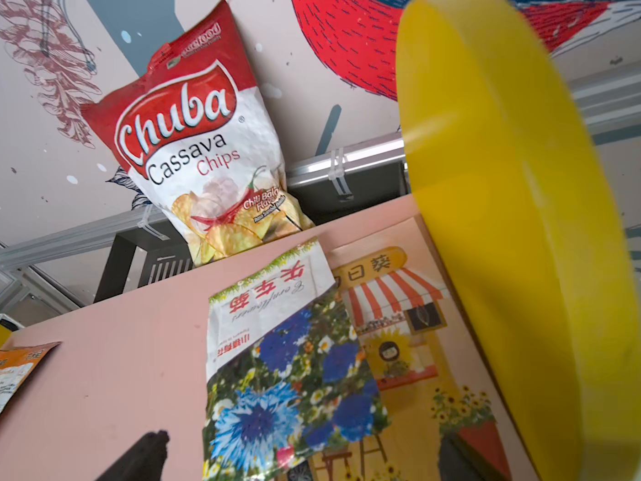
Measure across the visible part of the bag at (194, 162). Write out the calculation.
Physical size ≈ 19.7 cm
Edges: (153, 55), (230, 255)
Size in the image = √((230 − 153)² + (255 − 55)²) = 214 px
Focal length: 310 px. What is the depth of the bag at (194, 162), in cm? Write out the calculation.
Distance from the camera = focal length × physical size ÷ size in the image = 310 × 19.7 ÷ 214 = 28.5 cm
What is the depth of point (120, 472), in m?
0.08
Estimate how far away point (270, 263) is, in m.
0.25
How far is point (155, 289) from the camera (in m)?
0.31
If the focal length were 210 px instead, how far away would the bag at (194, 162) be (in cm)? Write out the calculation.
Distance from the camera = focal length × physical size ÷ size in the image = 210 × 19.7 ÷ 214 = 19.3 cm
